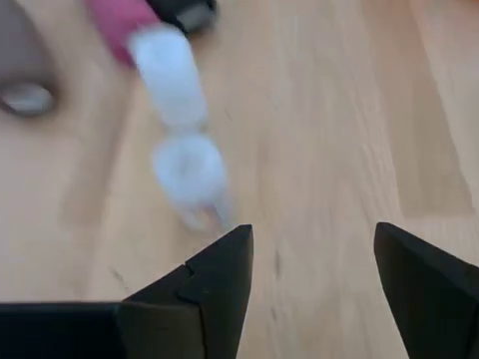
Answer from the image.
Operator: To wedge a folded napkin into the gap between the tan roll at pixel (6, 50) and the small white bottle at pixel (159, 46), which side of the small white bottle at pixel (159, 46) should it go against, from the camera's view: left or right?
Robot: left
Operator: Relative to the tan roll at pixel (6, 50), does the gripper go away from or toward it when sliding slightly left in the camera's view?
Robot: toward
Operator: Is the left half of the image free of the small white bottle at pixel (159, 46)?
Robot: no
